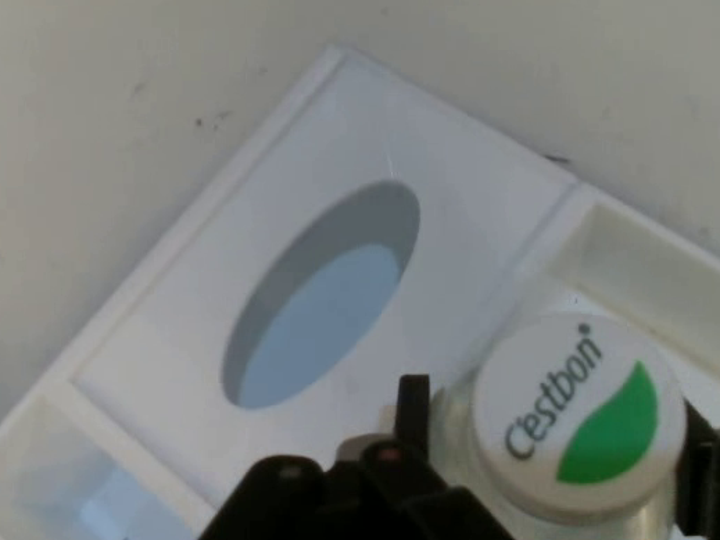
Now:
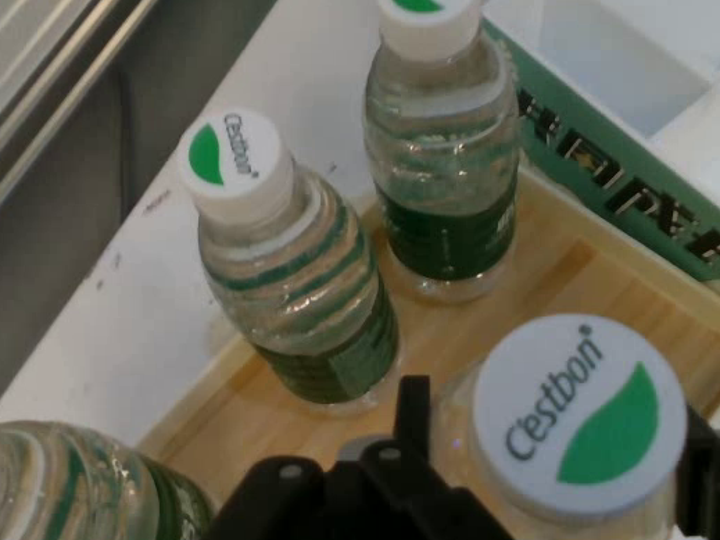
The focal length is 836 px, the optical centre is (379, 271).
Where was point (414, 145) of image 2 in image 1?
out of view
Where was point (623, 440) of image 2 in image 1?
moved
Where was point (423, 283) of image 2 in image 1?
out of view
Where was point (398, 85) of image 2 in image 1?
out of view
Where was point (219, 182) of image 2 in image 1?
out of view
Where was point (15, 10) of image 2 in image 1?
out of view
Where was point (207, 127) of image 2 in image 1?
out of view
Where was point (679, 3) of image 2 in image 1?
[232, 436]
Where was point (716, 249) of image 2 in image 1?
out of view
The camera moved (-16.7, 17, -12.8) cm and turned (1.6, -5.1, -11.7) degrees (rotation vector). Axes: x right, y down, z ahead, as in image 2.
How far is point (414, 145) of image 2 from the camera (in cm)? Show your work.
Match in image 1: out of view, so can't triangulate
Depth by eye: about 29.8 cm
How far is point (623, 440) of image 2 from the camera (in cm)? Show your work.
Match in image 1: it moved, so can't triangulate
Depth by eye: about 14.5 cm
